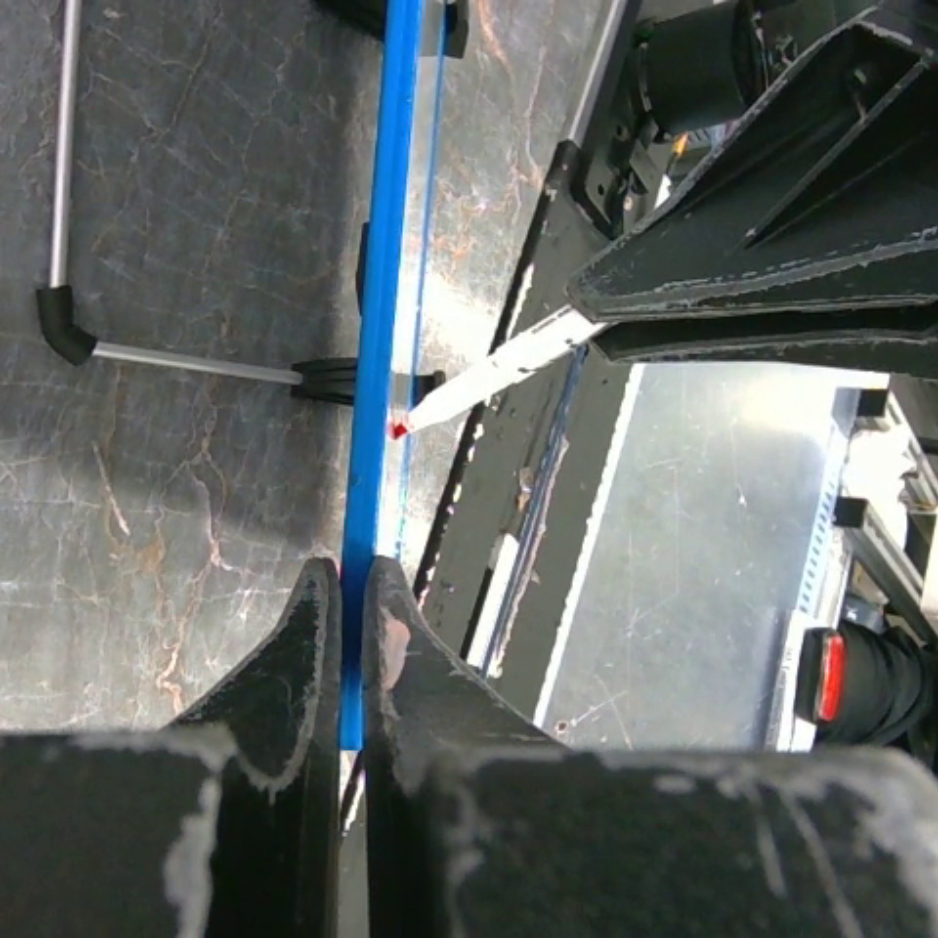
Q1. From the tips of the fingers, how far is it to the marker at (567, 327) in centimeters?
A1. 9.0 cm.

